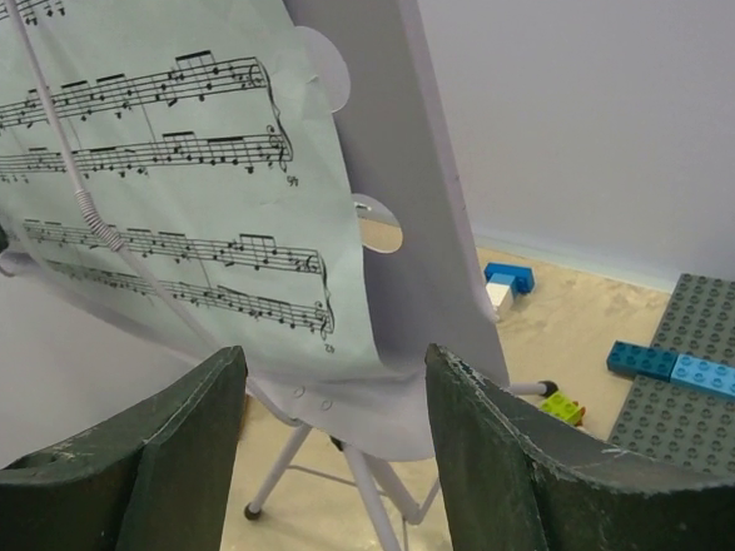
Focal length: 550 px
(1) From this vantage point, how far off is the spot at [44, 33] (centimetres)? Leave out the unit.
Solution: 16.1
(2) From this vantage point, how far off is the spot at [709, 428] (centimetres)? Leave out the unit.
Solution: 54.2
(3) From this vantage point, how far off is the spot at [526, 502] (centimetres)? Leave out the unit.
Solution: 7.0
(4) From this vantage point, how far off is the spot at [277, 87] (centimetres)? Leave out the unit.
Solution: 12.6
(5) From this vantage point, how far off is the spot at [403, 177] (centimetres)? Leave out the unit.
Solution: 12.6
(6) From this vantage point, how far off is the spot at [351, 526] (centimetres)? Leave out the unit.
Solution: 61.2
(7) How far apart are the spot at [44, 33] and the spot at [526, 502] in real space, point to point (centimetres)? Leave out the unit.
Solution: 18.2
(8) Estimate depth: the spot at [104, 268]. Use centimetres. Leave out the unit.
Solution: 22.0
